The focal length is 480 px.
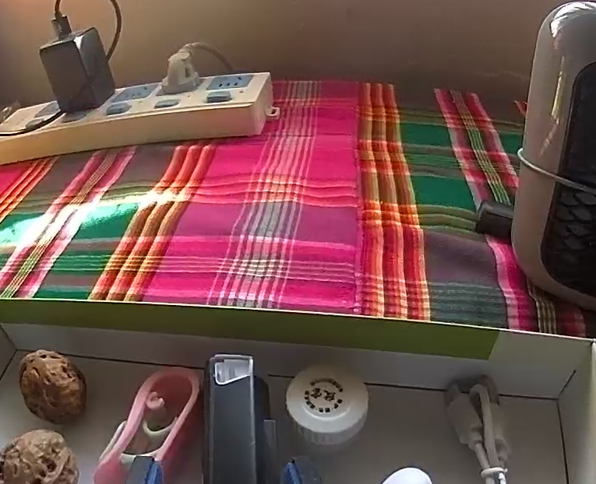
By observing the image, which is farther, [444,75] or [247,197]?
[444,75]

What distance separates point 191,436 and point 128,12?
0.469m

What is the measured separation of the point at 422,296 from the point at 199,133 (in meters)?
0.210

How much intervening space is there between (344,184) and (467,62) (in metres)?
0.250

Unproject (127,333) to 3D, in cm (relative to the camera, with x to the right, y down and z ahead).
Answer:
(-6.4, 3.3, 17.0)

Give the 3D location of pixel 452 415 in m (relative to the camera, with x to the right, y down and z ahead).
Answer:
(0.055, 0.057, 0.153)

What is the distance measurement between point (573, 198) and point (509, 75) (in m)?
0.311

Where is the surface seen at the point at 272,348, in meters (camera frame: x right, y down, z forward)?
(-0.009, 0.037, 0.164)

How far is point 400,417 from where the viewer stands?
0.158 meters

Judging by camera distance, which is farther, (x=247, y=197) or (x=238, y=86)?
(x=238, y=86)

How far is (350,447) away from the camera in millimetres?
151

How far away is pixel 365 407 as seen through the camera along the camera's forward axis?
0.143 metres

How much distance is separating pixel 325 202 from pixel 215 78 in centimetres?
17.8

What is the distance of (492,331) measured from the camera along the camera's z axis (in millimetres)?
145

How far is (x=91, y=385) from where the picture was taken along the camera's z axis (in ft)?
0.568

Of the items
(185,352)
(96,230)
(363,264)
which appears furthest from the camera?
(96,230)

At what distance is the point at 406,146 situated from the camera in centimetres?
32.1

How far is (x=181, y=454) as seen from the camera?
0.141 meters

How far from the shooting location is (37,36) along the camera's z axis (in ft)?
1.563

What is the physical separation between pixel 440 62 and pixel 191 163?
0.273 meters

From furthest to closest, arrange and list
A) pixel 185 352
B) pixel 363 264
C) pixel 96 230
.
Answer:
pixel 96 230 > pixel 363 264 > pixel 185 352

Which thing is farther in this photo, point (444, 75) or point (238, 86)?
point (444, 75)

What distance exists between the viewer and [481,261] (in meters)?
0.225
